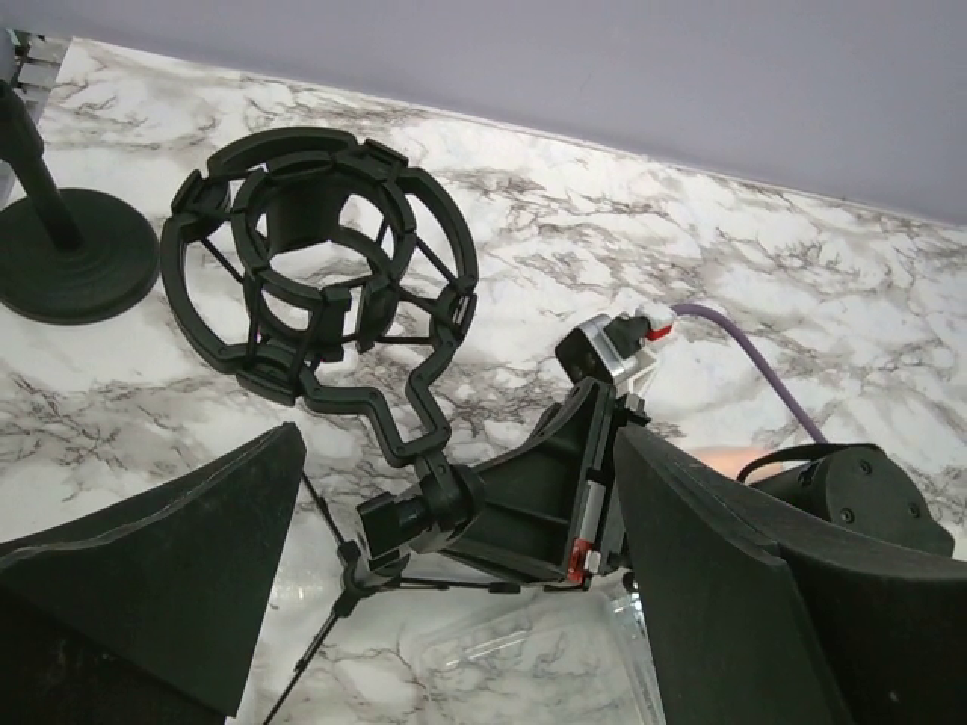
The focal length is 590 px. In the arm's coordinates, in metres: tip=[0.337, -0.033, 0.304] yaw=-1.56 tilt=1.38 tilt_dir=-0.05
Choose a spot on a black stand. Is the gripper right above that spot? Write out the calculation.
Black stand: at (79, 252)
Going straight down, the gripper lands at: (353, 590)
Gap right in the image: about -0.214 m
Gap up in the image: about 0.215 m
Image right, in the arm's axes = (cos(yaw), sin(yaw)) = (cos(-1.56), sin(-1.56)) = (0.011, -1.000)
Image up, in the arm's axes = (-sin(yaw), cos(yaw)) = (1.000, 0.011)
Move = gap right * image right + gap up * image up = -0.214 * (0.011, -1.000) + 0.215 * (1.000, 0.011) = (0.213, 0.216) m
Target = tip + move = (0.337, -0.033) + (0.213, 0.216) = (0.550, 0.183) m
Distance to move = sqrt(0.213^2 + 0.216^2) = 0.303 m
Lined up (within 0.02 m)? 0.303 >= 0.02, so no
